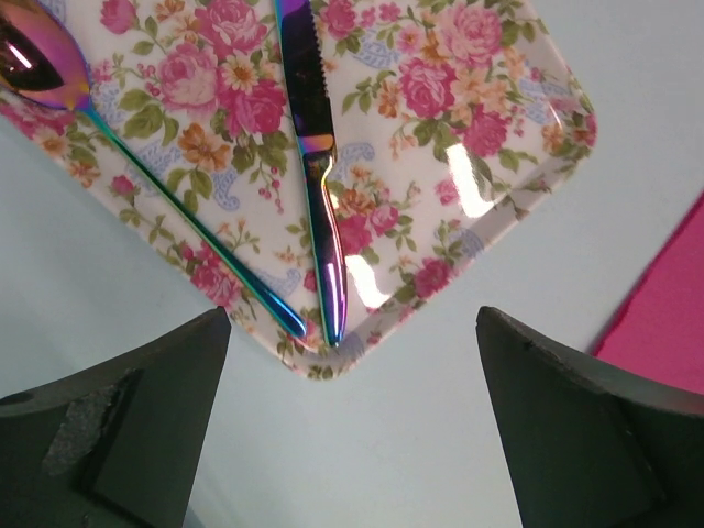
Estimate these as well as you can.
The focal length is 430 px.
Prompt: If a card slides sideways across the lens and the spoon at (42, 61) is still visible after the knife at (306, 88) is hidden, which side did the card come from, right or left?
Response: right

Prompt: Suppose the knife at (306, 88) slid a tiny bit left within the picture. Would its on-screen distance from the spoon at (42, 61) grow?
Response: no

